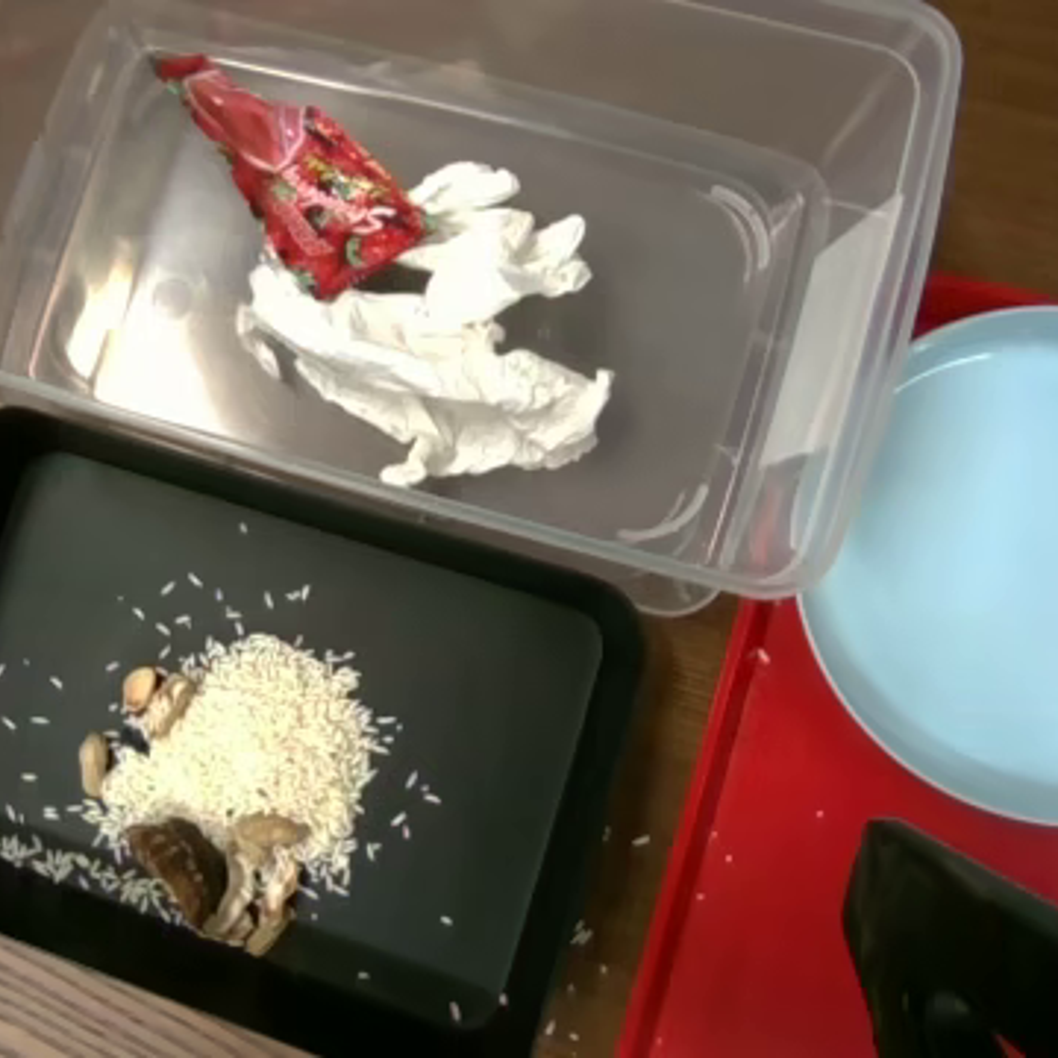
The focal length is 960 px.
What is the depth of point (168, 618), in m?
0.385
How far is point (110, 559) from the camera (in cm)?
39.0
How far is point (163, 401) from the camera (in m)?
0.396
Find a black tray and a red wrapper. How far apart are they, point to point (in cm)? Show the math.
Black tray: at (86, 518), depth ≈ 39.2 cm
Red wrapper: at (342, 221), depth ≈ 36.2 cm
Gap across the image ≈ 15.5 cm
Depth gap = 39.2 - 36.2 = 3.0 cm
Total distance = sqrt(gap across the image^2 + depth gap^2) = sqrt(15.5^2 + 3.0^2) = 15.8 cm
